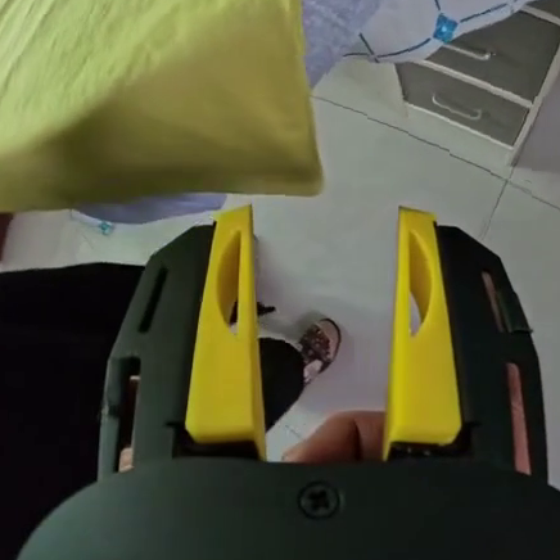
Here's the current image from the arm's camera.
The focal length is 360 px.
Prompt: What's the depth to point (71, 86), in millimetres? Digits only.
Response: 242

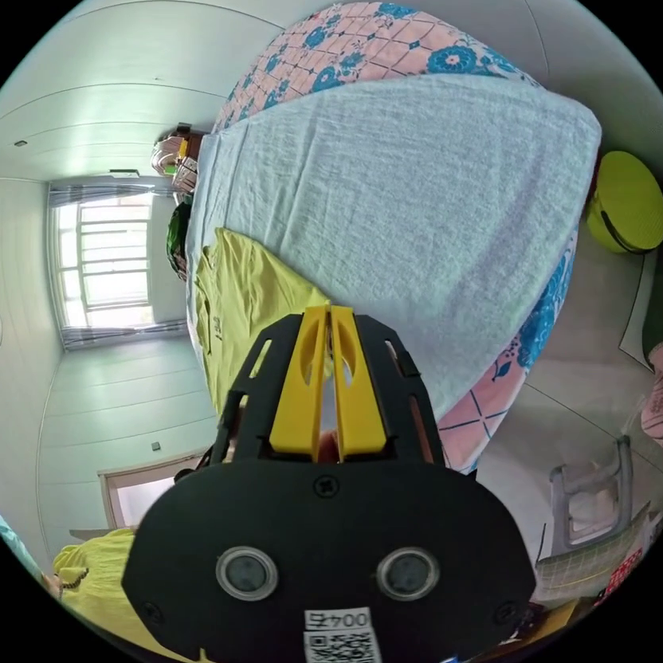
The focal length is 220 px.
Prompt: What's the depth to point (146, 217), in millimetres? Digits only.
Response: 2779

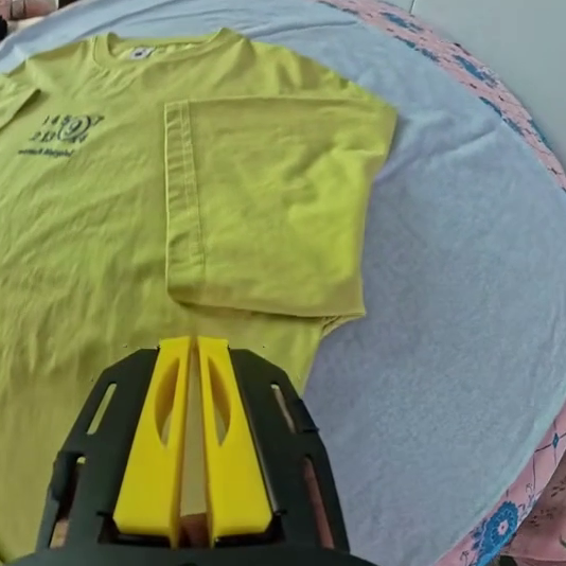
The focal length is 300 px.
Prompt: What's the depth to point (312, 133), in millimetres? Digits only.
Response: 328

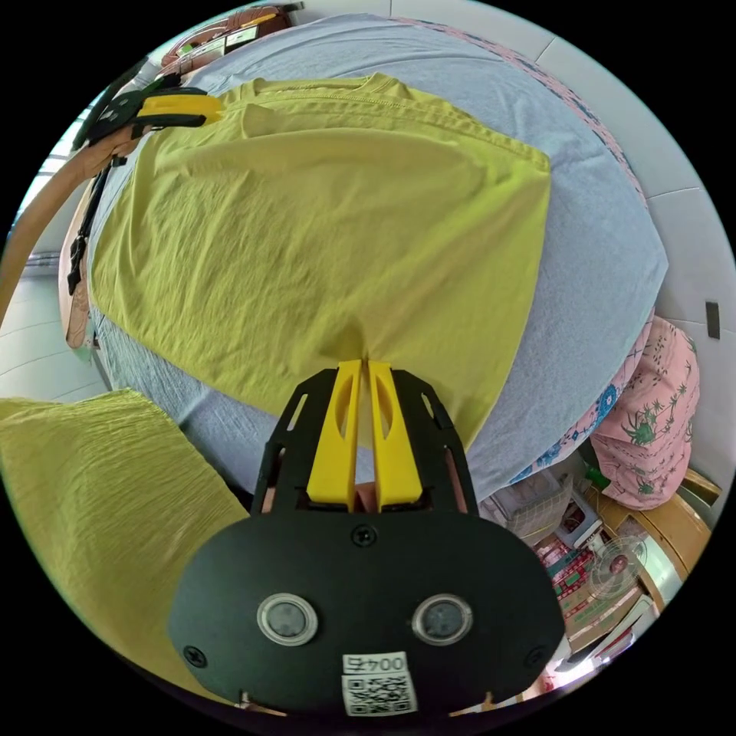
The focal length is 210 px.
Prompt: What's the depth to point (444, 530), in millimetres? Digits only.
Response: 45

